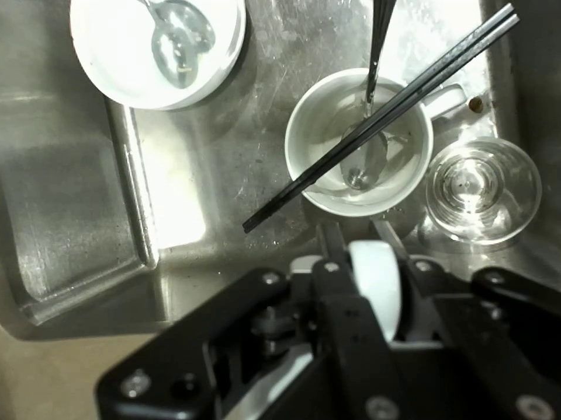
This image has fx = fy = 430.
estimated depth of the sink @ (61, 205) (centimeters) ... 38.4
the point at (212, 286) depth value (centimeters) ... 43.2
the point at (143, 174) distance from lens (centimeters) ... 46.4
the point at (85, 72) vs the point at (175, 381) farther ... point at (85, 72)
the point at (468, 112) distance to camera (centimeters) ... 35.9
the point at (437, 246) depth (centimeters) ... 38.1
